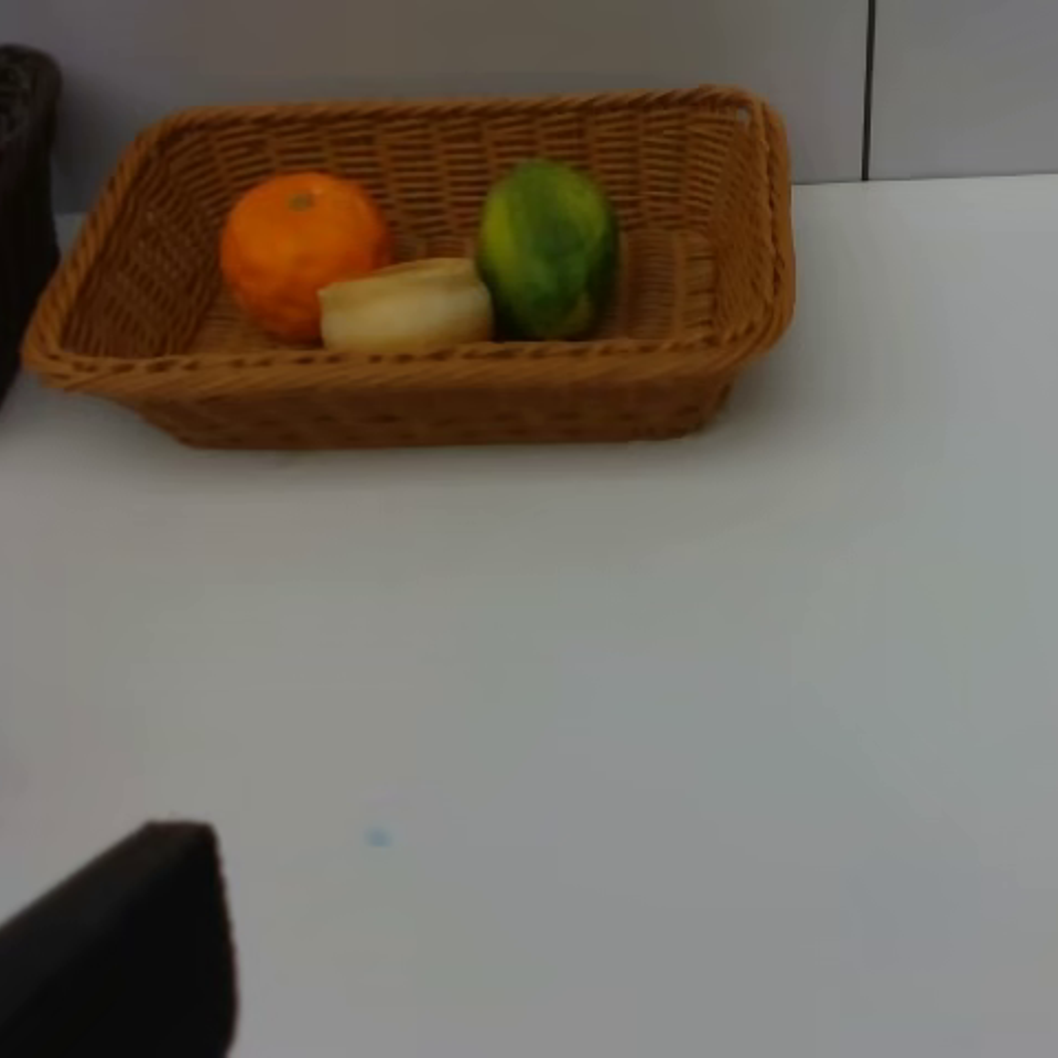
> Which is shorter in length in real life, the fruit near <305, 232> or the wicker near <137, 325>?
The fruit.
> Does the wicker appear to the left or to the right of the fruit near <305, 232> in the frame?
Left.
